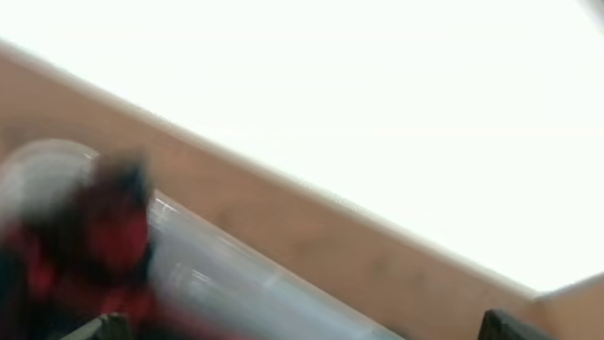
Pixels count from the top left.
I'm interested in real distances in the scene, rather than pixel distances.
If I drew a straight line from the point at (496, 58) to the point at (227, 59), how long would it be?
roughly 0.280 metres
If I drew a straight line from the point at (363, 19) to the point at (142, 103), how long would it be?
roughly 0.248 metres
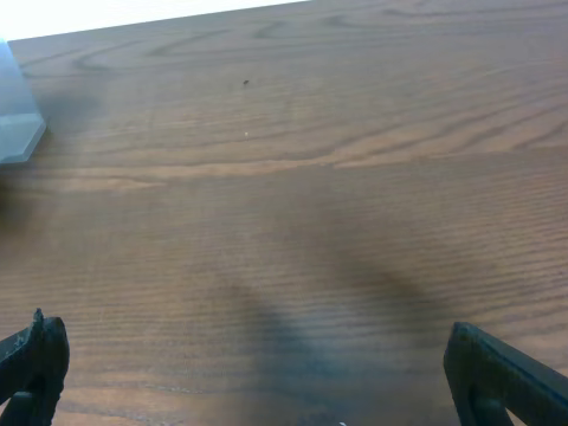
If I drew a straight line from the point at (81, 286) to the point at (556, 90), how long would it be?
roughly 0.439 metres
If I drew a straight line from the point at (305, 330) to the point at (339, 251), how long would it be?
roughly 0.061 metres
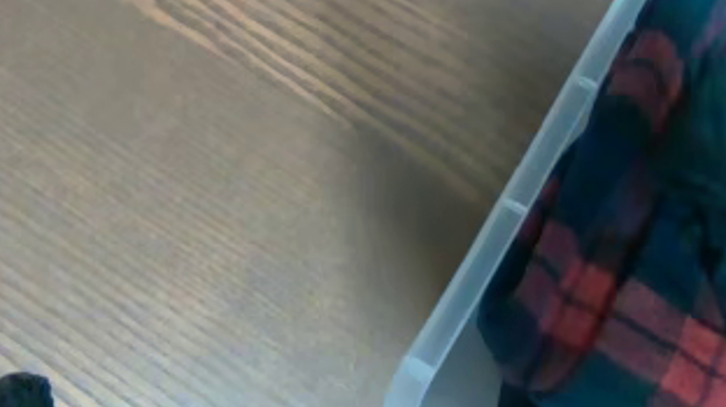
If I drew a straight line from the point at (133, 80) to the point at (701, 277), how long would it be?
roughly 0.277 metres
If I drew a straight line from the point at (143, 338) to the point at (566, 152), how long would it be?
roughly 0.211 metres
